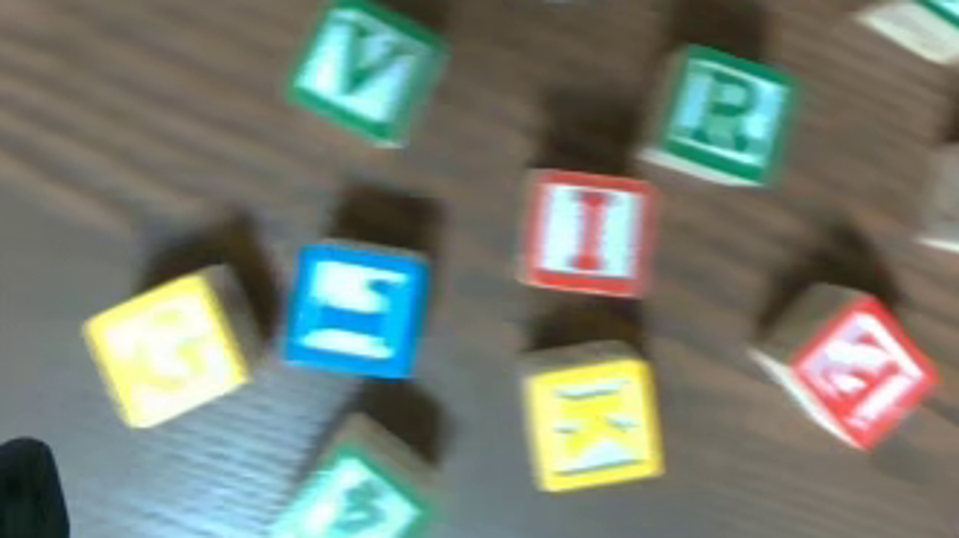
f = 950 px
breadth of the red-faced block located at <591, 231> = 3 cm
